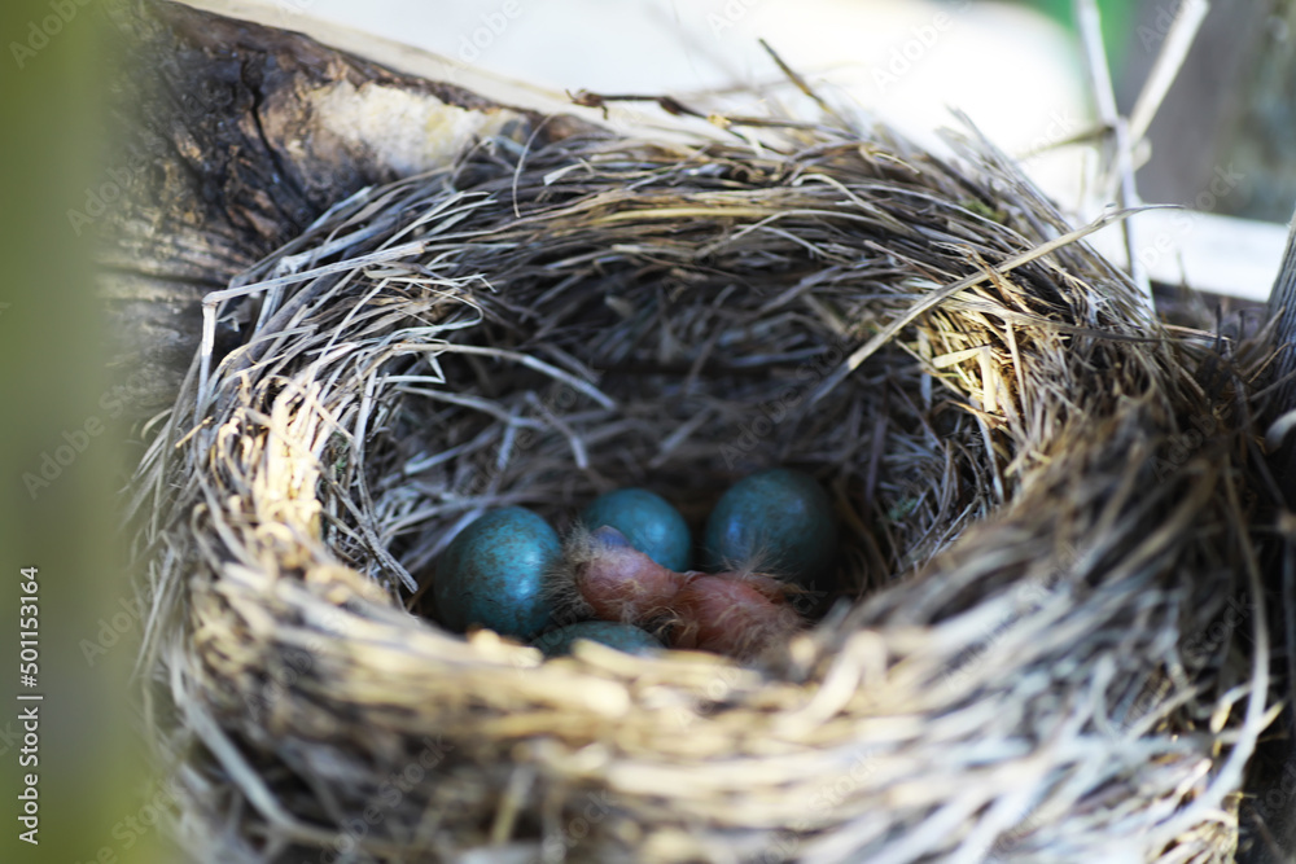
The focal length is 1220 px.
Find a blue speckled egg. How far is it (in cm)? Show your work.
Location: (498, 574)
Edge pixels: (458, 631), (538, 516)
Size in the image = sqrt((538 - 458)^2 + (631 - 516)^2) = 140 px
Real size: about 2.5 cm
Depth = focal length * real size / size in the image = 1220 * 2.5 / 140 = 21.8 cm
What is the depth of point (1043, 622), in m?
0.16
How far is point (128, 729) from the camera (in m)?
0.17
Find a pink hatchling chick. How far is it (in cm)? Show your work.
Location: (732, 614)
Edge pixels: (671, 610), (800, 615)
Size in the image = sqrt((800 - 671)^2 + (615 - 610)^2) = 129 px
Real size: about 2.2 cm
Depth = focal length * real size / size in the image = 1220 * 2.2 / 129 = 20.8 cm
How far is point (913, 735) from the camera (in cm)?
15.6
